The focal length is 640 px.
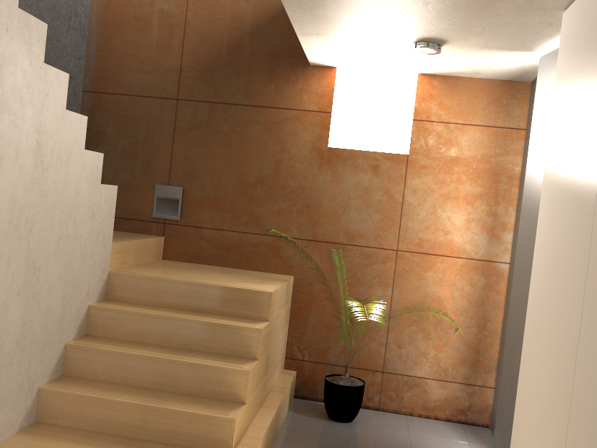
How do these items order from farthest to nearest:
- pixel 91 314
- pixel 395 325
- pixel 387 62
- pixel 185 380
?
pixel 395 325 > pixel 387 62 > pixel 91 314 > pixel 185 380

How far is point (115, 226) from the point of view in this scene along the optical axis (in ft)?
16.5

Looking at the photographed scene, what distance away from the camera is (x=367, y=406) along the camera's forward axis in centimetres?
482

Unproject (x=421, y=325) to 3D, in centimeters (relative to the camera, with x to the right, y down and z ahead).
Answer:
(91, 75, 476)

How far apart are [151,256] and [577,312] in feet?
10.5

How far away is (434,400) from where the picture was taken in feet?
15.6

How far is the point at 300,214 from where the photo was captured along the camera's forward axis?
485 centimetres

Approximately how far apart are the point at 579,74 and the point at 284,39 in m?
2.62

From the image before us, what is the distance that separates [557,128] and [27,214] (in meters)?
2.48

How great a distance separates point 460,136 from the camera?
4.70 meters

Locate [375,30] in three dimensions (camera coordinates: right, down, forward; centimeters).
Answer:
(45, -113, 374)

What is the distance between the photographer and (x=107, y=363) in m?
3.49

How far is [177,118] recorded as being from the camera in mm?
4959

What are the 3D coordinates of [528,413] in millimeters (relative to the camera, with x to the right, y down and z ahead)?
(1023, 846, 2885)

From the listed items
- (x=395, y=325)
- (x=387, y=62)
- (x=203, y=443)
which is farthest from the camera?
(x=395, y=325)

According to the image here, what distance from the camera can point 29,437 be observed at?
3.08 metres

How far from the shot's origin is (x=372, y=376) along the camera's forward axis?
4811 mm

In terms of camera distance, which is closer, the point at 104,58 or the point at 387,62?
the point at 387,62

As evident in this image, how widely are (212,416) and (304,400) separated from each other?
1.79 meters

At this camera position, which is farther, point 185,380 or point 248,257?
point 248,257

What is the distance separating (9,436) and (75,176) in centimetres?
135

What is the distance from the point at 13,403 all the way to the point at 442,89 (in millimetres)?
3480

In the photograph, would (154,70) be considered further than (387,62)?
Yes
